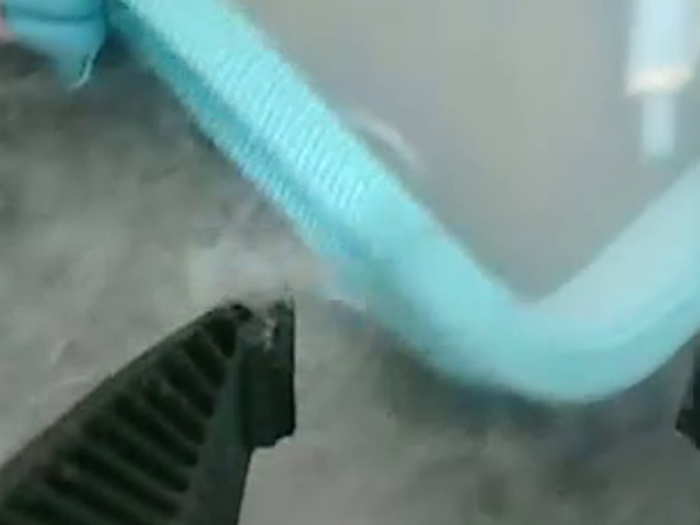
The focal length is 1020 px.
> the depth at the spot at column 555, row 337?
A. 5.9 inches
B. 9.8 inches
A
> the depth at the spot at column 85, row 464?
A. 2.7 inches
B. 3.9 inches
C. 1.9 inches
B
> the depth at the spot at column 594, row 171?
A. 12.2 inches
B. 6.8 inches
B
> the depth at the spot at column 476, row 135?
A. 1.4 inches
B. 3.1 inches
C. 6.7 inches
C
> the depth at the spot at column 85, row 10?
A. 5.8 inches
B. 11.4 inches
A
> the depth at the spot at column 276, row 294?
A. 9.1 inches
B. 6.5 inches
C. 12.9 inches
B
